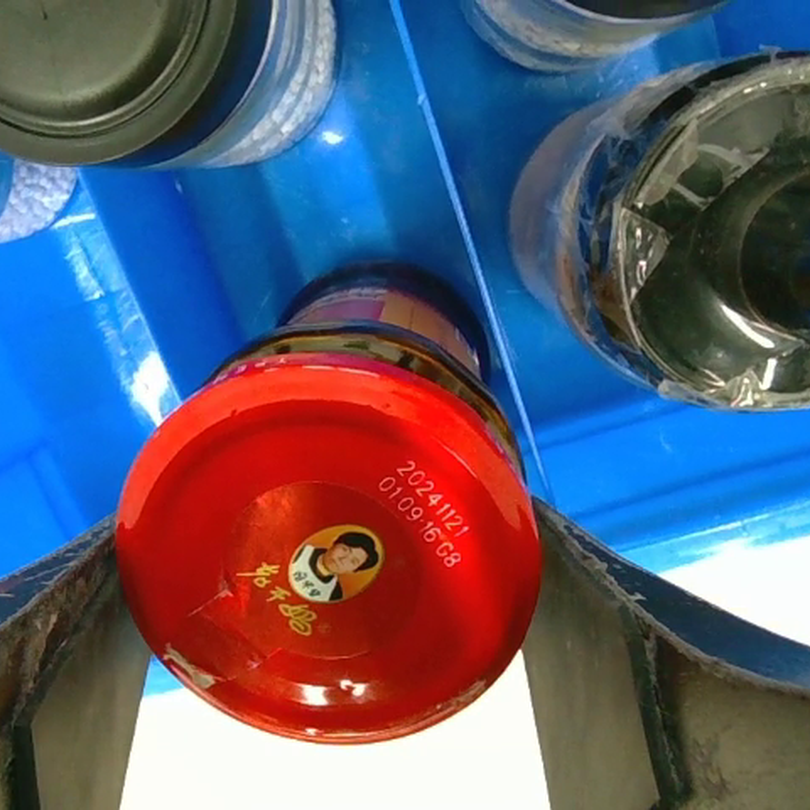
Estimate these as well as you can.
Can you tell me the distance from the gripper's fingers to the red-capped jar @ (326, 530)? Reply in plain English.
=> That's about 4.5 centimetres.
